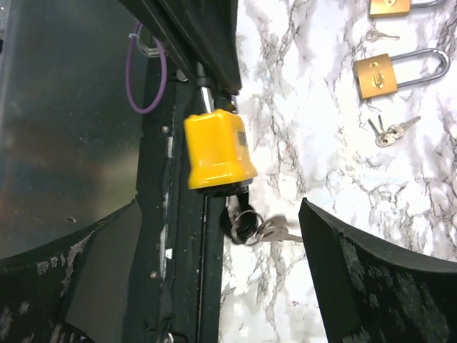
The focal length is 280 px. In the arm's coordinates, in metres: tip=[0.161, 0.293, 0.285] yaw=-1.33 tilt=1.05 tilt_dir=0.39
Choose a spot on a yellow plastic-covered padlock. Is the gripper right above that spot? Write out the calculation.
Yellow plastic-covered padlock: at (223, 168)
Spot straight below the gripper: (275, 215)
Offset right in the picture ≈ 0.010 m, ignoring height (the point only appears left of the landing spot because of the viewpoint)
Offset up in the picture ≈ 0.017 m
Picture right, in the arm's axes = (cos(yaw), sin(yaw)) = (cos(-1.33), sin(-1.33)) = (0.238, -0.971)
Picture up, in the arm's axes = (-sin(yaw), cos(yaw)) = (0.971, 0.238)
Move = offset right × picture right + offset up × picture up = 0.010 × (0.238, -0.971) + 0.017 × (0.971, 0.238) = (0.019, -0.006) m
New position = tip + move = (0.161, 0.293) + (0.019, -0.006) = (0.180, 0.287) m
Distance to move = √(0.019² + (-0.006)²) = 0.01992 m
Lined up (within 0.02 m)? 0.01992 < 0.02, so yes
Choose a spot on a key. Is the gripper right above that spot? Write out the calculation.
Key: at (373, 35)
Spot straight below the gripper: (275, 215)
Offset right in the picture ≈ 0.154 m
Offset up in the picture ≈ 0.255 m
Picture right, in the arm's axes = (cos(yaw), sin(yaw)) = (cos(-1.33), sin(-1.33)) = (0.238, -0.971)
Picture up, in the arm's axes = (-sin(yaw), cos(yaw)) = (0.971, 0.238)
Move = offset right × picture right + offset up × picture up = 0.154 × (0.238, -0.971) + 0.255 × (0.971, 0.238) = (0.284, -0.089) m
New position = tip + move = (0.161, 0.293) + (0.284, -0.089) = (0.445, 0.204) m
Distance to move = √(0.284² + (-0.089)²) = 0.298 m
Lined up (within 0.02 m)? 0.298 ≥ 0.02, so no
